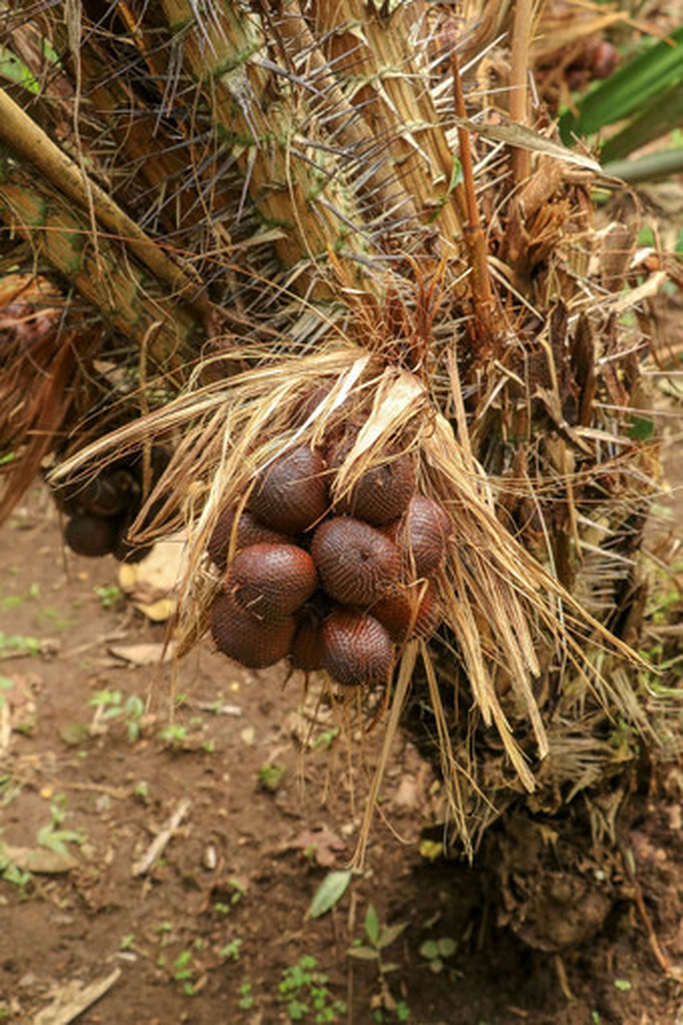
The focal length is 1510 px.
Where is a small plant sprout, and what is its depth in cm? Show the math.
Location: (376, 951)
Opposite edges: (372, 905), (386, 1009)
Size in pixels = √((386 - 372)² + (1009 - 905)²) = 105 px
True size ≈ 10.5 cm
Depth = focal length · true size / size in pixels = 1510 · 10.5 / 105 = 151.0 cm
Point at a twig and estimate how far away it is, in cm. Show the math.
Location: (473, 216)
Opposite edges: (454, 53), (487, 336)
Size in pixels = √((487 - 454)² + (336 - 53)²) = 285 px
True size ≈ 19.4 cm
Depth = focal length · true size / size in pixels = 1510 · 19.4 / 285 = 102.8 cm
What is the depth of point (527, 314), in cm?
110.1
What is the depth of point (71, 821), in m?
1.711
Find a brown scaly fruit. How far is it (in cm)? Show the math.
Location: (354, 561)
Opposite edges: (318, 527), (386, 591)
Size in pixels = √((386 - 318)² + (591 - 527)²) = 93 px
True size ≈ 5.7 cm
Depth = focal length · true size / size in pixels = 1510 · 5.7 / 93 = 92.5 cm
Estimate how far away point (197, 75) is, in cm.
98.3
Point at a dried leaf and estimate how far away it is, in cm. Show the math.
Location: (527, 141)
Opposite edges: (454, 117), (599, 165)
Size in pixels = √((599 - 454)² + (165 - 117)²) = 153 px
True size ≈ 10.1 cm
Depth = focal length · true size / size in pixels = 1510 · 10.1 / 153 = 99.7 cm
